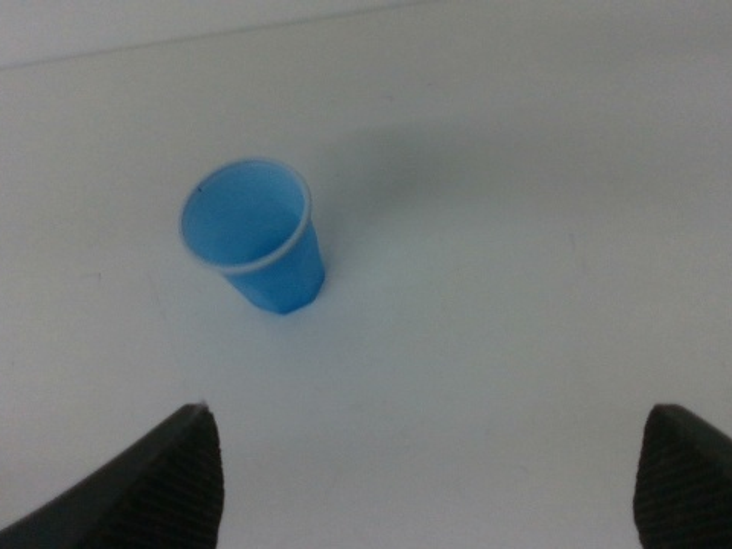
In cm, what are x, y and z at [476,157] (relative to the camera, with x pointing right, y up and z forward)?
(7.2, 7.6, 45.0)

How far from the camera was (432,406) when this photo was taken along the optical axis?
1.214 feet

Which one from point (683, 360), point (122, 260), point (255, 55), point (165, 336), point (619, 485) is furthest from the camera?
point (255, 55)

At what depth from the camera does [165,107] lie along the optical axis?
529 mm

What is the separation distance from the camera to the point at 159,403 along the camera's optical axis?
0.400 meters

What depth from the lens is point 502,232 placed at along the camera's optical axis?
1.370 feet

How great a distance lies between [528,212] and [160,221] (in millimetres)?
243

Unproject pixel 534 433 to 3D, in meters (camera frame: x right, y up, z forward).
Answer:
(0.087, -0.082, 0.354)

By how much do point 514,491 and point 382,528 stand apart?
68mm

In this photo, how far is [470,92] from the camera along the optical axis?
1.578ft

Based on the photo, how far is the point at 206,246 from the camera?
0.383 metres

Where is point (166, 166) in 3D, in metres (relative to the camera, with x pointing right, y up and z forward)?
(-0.142, 0.077, 0.496)

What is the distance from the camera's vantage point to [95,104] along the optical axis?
546 millimetres

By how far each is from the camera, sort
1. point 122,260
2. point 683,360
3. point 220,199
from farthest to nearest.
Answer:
1. point 122,260
2. point 220,199
3. point 683,360

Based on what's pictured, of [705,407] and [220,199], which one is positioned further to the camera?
[220,199]

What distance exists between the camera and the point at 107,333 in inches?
16.97

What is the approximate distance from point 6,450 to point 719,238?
16.77 inches

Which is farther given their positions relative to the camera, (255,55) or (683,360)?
(255,55)

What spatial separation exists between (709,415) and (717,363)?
2.9 cm

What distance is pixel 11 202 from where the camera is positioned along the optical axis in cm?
50.6

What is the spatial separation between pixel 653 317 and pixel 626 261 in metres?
0.038

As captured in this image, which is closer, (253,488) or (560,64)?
(253,488)

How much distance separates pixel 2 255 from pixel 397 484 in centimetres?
31.8
